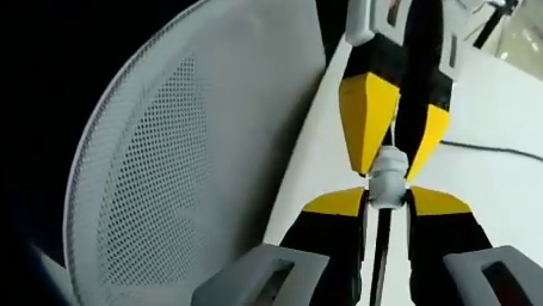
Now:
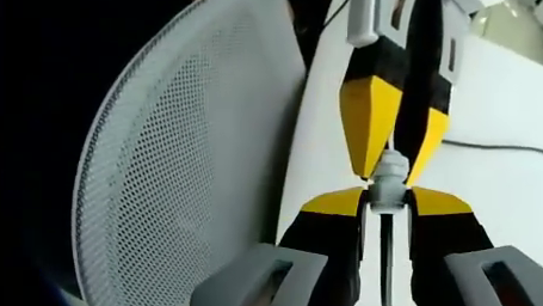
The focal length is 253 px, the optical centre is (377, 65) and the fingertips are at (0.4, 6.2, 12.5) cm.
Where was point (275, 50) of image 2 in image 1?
[291, 49]
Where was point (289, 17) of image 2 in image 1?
[316, 20]
